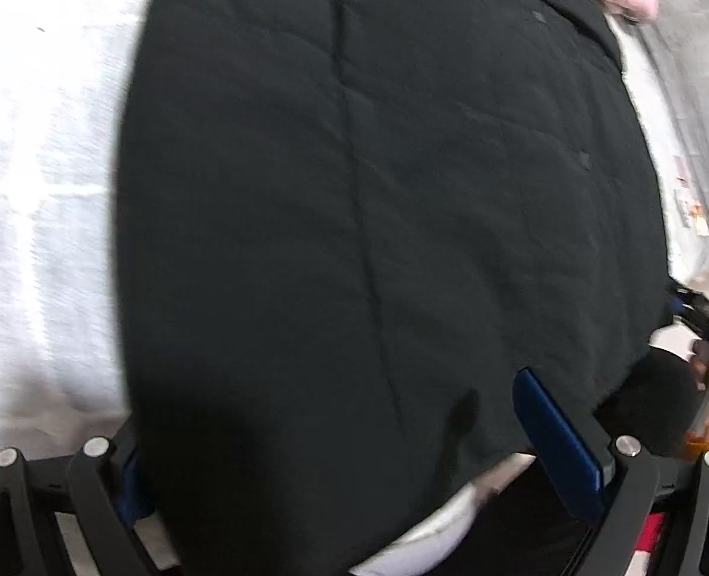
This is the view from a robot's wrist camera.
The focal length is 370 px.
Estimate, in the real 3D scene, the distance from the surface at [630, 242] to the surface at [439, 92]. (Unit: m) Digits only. 0.278
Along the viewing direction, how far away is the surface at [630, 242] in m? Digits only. 0.288
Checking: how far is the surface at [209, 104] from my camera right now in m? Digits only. 0.100
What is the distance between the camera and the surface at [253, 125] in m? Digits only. 0.107
